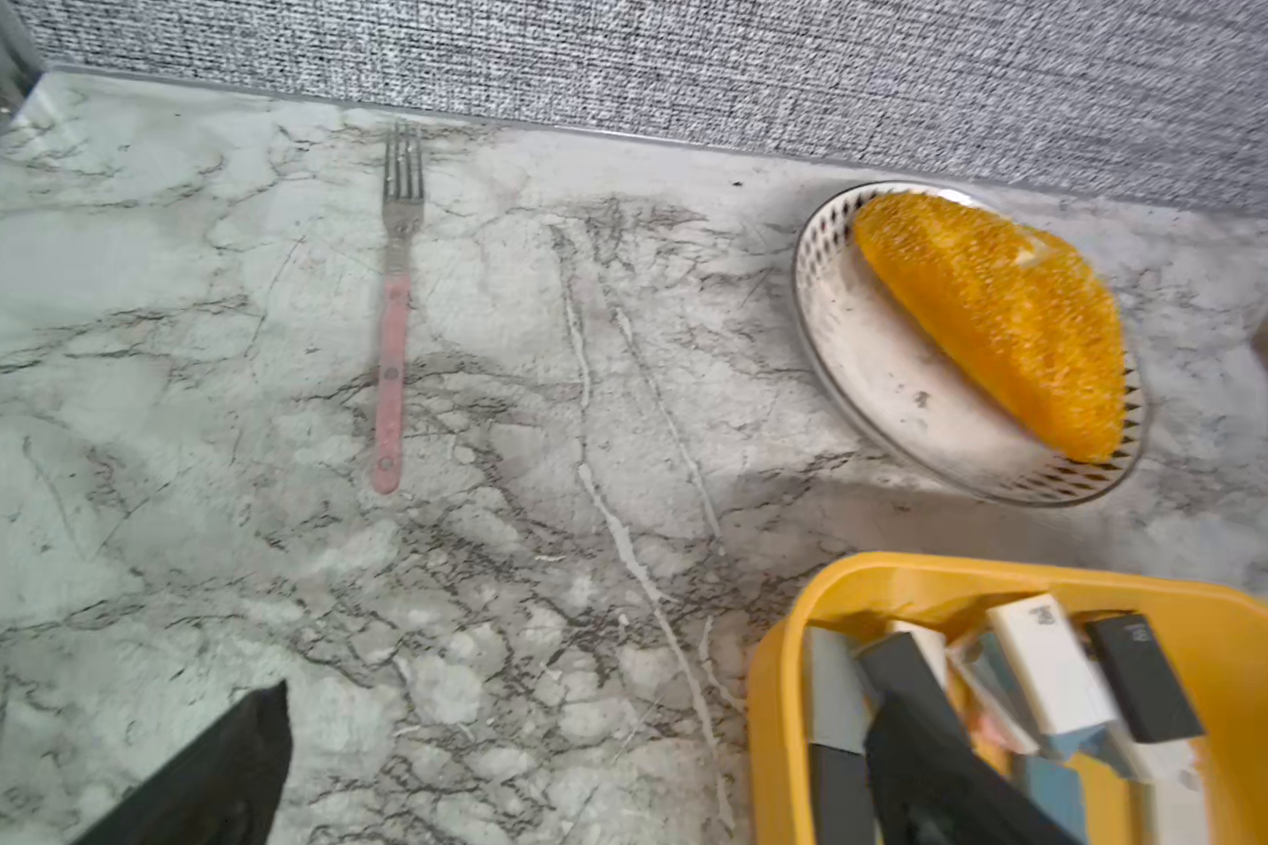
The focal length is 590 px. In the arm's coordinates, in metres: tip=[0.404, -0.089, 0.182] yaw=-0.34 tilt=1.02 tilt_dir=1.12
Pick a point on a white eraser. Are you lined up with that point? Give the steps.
White eraser: pixel (1062, 683)
Spot straight below the gripper: (496, 743)
Gap right in the image: about 0.214 m
Gap up in the image: about 0.018 m
Image right, in the arm's axes = (cos(yaw), sin(yaw)) = (cos(-0.34), sin(-0.34)) = (0.943, -0.333)
Image up, in the arm's axes = (-sin(yaw), cos(yaw)) = (0.333, 0.943)
Move = gap right * image right + gap up * image up = 0.214 * (0.943, -0.333) + 0.018 * (0.333, 0.943) = (0.208, -0.054) m
Target = tip + move = (0.404, -0.089) + (0.208, -0.054) = (0.612, -0.143) m
Length of the move = sqrt(0.208^2 + (-0.054)^2) = 0.215 m
Lined up (within 0.02 m)? 0.215 >= 0.02, so no
